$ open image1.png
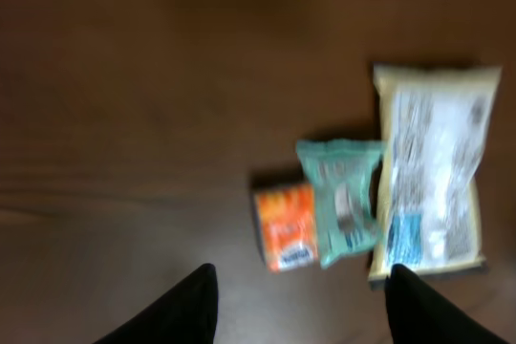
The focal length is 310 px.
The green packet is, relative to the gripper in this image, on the right.
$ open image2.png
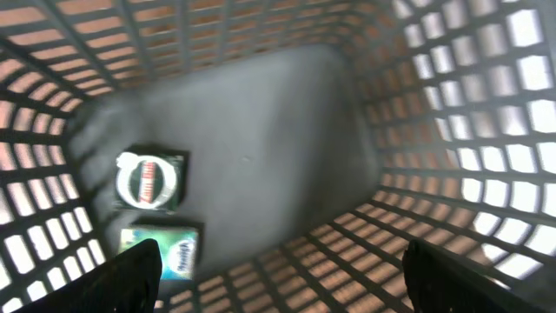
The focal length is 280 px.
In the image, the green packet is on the left.
